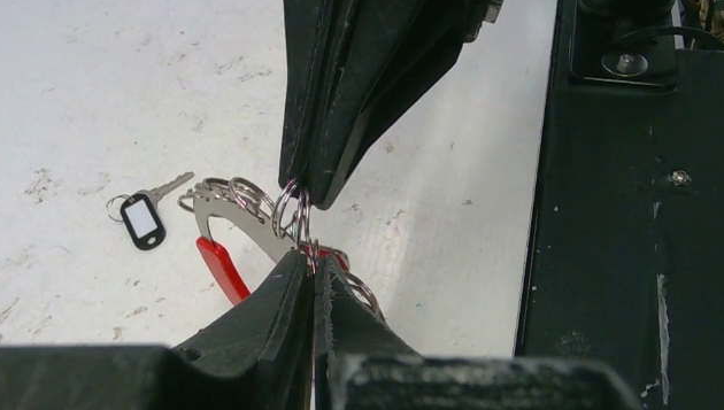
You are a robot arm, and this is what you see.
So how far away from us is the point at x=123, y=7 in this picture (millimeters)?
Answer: 523 millimetres.
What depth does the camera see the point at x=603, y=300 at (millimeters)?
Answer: 268 millimetres.
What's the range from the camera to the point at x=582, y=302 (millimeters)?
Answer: 269 millimetres.
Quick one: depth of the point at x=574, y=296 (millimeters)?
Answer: 271 millimetres.
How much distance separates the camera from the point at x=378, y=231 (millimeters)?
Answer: 309 millimetres.
